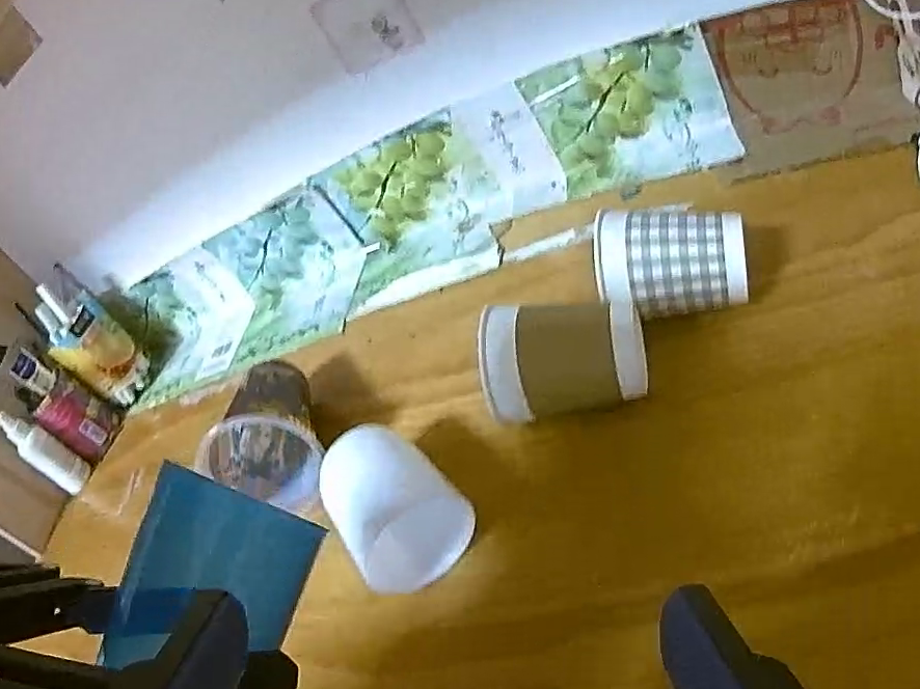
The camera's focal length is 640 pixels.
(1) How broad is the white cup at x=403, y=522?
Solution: ~2.5 in
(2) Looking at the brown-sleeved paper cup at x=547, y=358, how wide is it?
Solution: ~2.2 in
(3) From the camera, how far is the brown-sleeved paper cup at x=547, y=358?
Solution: ~12.8 in
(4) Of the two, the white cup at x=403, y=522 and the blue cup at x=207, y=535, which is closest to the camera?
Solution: The blue cup
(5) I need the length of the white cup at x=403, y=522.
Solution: ~3.9 in
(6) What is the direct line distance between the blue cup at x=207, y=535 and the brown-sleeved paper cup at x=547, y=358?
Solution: ~7.8 in
